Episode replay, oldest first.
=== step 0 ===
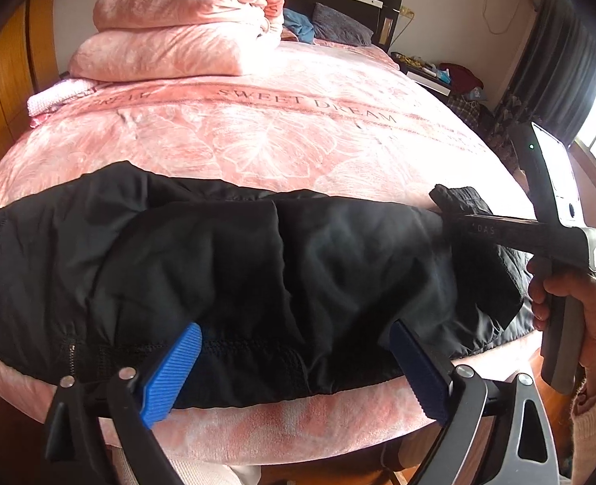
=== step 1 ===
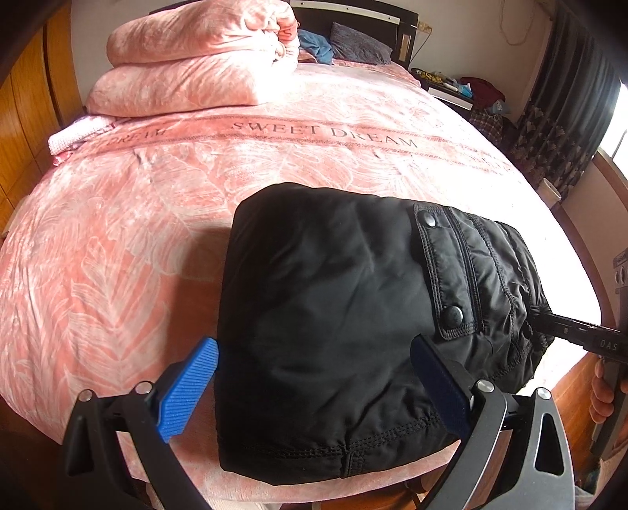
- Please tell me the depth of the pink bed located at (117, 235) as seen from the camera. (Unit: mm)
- approx. 254 millimeters
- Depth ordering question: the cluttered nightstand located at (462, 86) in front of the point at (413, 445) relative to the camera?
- no
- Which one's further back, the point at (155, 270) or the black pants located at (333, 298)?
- the point at (155, 270)
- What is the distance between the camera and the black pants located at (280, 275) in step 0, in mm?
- approx. 165 millimeters
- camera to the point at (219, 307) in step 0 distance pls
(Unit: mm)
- approx. 154 millimeters
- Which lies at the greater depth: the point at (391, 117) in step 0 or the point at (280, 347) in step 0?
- the point at (391, 117) in step 0
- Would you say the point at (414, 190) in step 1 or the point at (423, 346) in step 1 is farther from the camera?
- the point at (414, 190) in step 1
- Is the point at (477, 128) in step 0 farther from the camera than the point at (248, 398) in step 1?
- yes
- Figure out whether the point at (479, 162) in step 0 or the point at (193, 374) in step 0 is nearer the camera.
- the point at (193, 374) in step 0
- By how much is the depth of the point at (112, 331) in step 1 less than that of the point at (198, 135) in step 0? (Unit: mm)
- 143 millimeters
